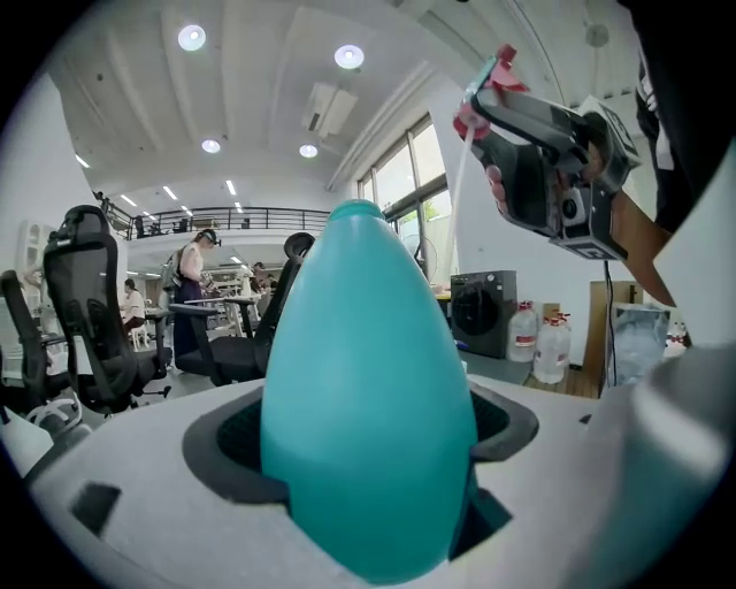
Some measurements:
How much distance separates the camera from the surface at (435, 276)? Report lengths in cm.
305.6 centimetres
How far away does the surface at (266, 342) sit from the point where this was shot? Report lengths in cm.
75.1 centimetres
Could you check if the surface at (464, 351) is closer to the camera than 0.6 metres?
nope
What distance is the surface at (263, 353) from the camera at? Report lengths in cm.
73.8 centimetres
